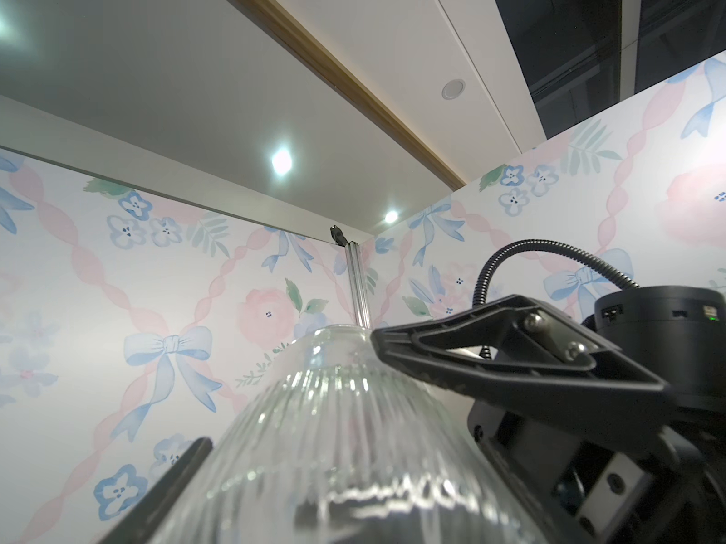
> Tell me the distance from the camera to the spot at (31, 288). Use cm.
approx. 42.4 centimetres
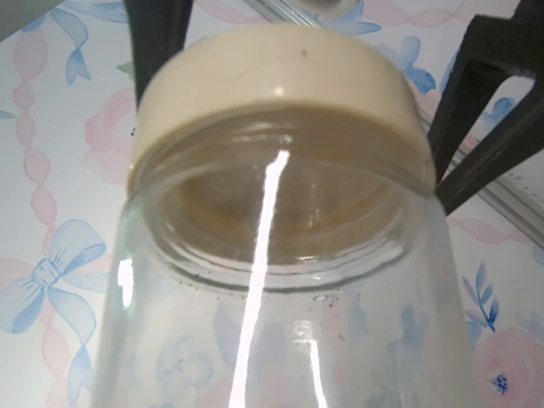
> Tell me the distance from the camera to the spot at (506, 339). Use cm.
approx. 53.9 centimetres
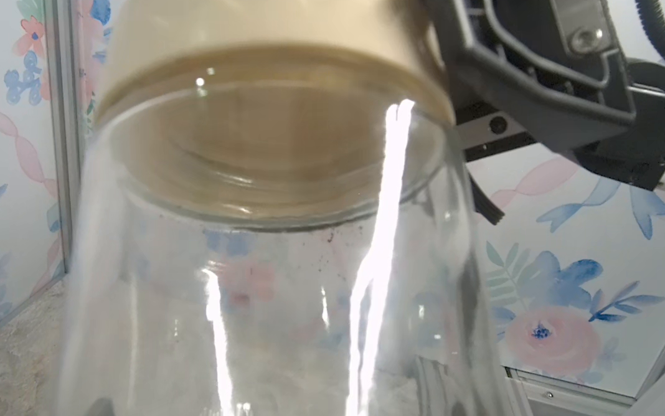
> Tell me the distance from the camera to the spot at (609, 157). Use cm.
approx. 21.6 centimetres
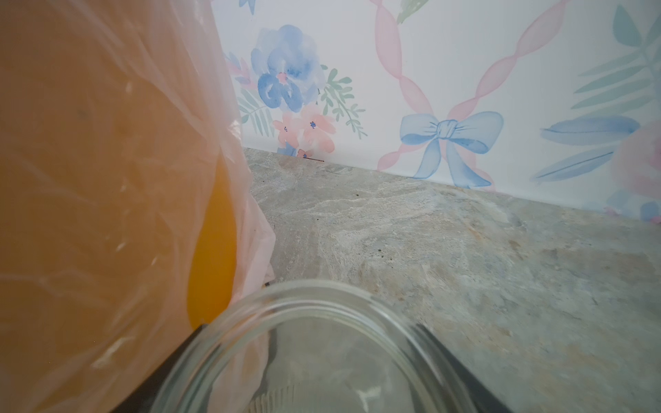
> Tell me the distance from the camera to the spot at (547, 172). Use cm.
approx. 35.5 centimetres
